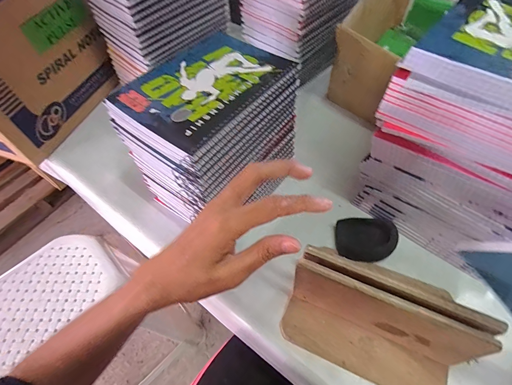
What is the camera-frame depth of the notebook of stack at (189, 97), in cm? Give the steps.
Opposite edges: (133, 131), (289, 60)
Actual span across the view ≈ 21.3 cm
Span in the image = √((289 - 133)² + (131 - 60)²) = 171 px
Focal length ≈ 300 px
Distance = focal length × actual span / span in the image = 300 × 21.3 / 171 = 37.4 cm
